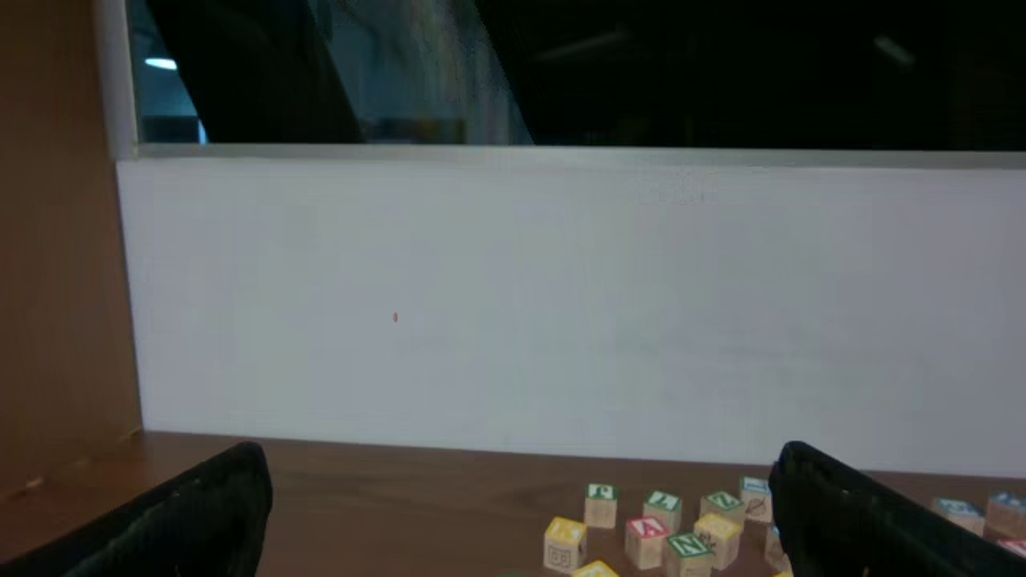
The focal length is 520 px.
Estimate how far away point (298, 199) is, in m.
0.627
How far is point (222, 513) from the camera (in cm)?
8.3
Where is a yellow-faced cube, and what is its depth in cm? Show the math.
Position in the image: (568, 534)
Edges: (544, 545), (585, 545)
Size in pixels = 585 - 544 = 41 px
Physical size: about 3.5 cm
Depth = focal length * physical size / size in pixels = 520 * 3.5 / 41 = 44.4 cm
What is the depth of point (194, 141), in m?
0.680
